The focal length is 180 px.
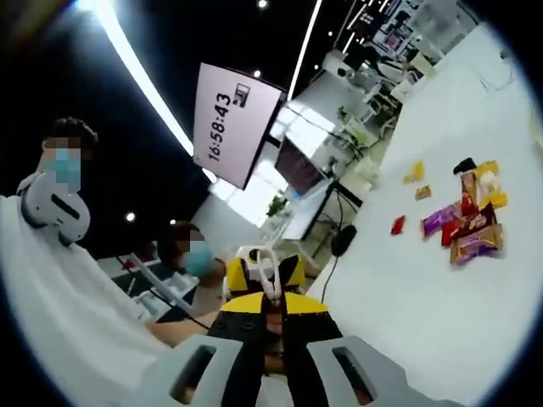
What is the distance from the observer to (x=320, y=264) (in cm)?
233.1

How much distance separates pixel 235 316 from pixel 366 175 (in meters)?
0.538

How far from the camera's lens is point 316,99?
429.1cm

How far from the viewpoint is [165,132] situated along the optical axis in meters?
2.281

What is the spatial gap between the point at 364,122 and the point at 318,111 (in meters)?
1.830

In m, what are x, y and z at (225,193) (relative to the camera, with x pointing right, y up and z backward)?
(-1.236, 0.423, -4.373)

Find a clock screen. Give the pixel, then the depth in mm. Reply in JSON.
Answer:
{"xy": [229, 120], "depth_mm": 634}

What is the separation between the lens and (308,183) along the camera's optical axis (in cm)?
76.7

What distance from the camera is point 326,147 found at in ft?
14.012

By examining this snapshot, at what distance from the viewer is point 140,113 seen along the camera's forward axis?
1627 mm

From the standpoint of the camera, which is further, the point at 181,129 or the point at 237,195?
the point at 237,195

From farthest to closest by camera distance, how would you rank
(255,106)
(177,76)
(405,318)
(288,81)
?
(288,81) → (177,76) → (255,106) → (405,318)

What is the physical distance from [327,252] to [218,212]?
116.53 inches

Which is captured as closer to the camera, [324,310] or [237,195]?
[324,310]

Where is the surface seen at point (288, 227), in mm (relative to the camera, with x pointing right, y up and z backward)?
(69, -83, -872)

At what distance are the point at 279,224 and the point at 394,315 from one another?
2.176 m

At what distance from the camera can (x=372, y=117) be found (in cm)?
286.8

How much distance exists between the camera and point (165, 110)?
146.5 cm
